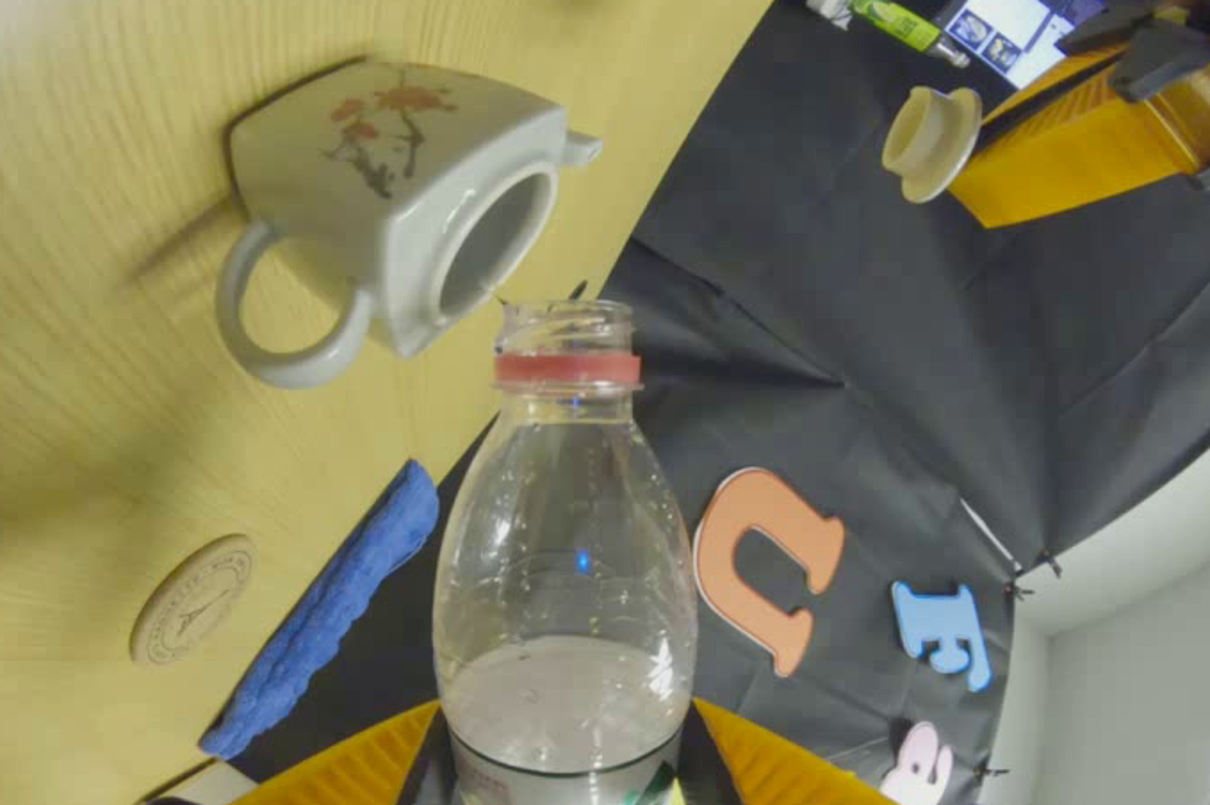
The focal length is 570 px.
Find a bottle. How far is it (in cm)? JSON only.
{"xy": [562, 595], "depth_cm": 11.2}
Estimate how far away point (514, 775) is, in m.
0.111
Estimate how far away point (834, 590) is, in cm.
95.1
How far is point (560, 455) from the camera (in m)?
0.117
